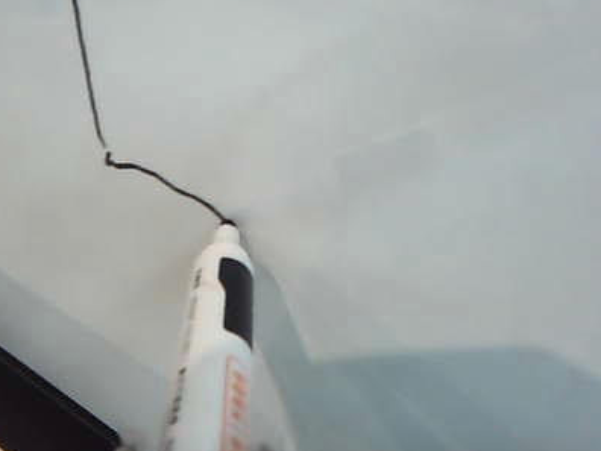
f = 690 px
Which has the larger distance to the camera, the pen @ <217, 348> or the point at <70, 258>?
The point at <70, 258>.
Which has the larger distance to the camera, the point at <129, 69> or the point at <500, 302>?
The point at <129, 69>.
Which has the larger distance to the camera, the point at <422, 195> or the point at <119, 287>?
The point at <119, 287>.
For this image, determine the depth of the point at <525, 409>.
0.158 meters.
